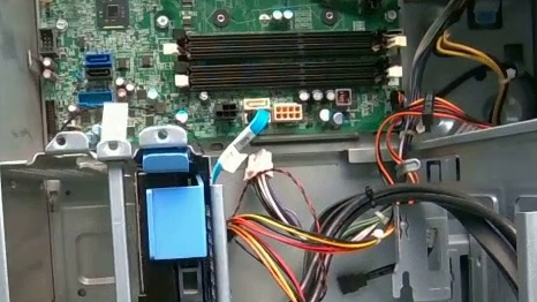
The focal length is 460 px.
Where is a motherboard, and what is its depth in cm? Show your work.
Position in the image: (197, 23)
Edges: (39, 29), (396, 29)
Apparent size = 396 − 39 = 357 px
Real size ≈ 23.6 cm
Depth = focal length × real size / apparent size = 460 × 23.6 / 357 = 30.4 cm
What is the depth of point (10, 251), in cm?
23.1
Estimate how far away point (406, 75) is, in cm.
31.9
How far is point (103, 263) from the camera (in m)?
0.32
